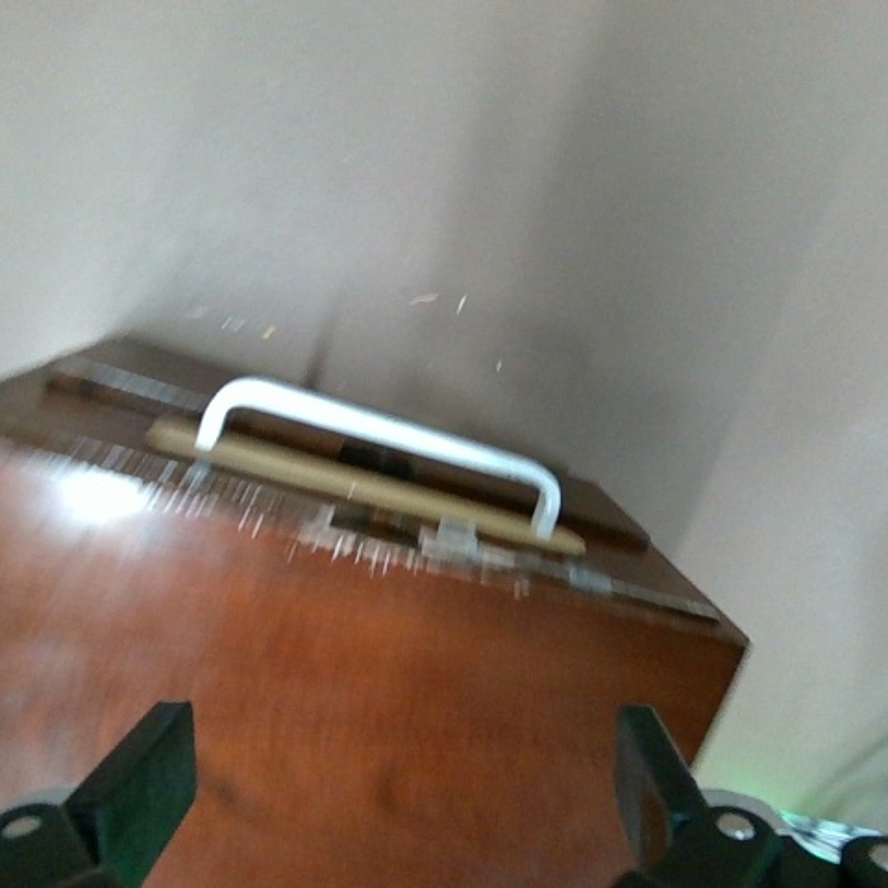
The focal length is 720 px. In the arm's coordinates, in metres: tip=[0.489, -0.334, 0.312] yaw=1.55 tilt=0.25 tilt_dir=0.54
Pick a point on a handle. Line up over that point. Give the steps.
Handle: at (383, 441)
Going straight down, the gripper lands at: (378, 490)
Gap right in the image ≈ 0.004 m
Gap up in the image ≈ 0.019 m
Image right, in the arm's axes = (cos(yaw), sin(yaw)) = (cos(1.55), sin(1.55)) = (0.021, 1.000)
Image up, in the arm's axes = (-sin(yaw), cos(yaw)) = (-1.000, 0.021)
Move = gap right × image right + gap up × image up = 0.004 × (0.021, 1.000) + 0.019 × (-1.000, 0.021) = (-0.019, 0.004) m
Target = tip + move = (0.489, -0.334) + (-0.019, 0.004) = (0.470, -0.330) m
Length of the move = √((-0.019)² + 0.004²) = 0.019 m
Lined up already (within 0.02 m)? 0.019 < 0.02, so yes
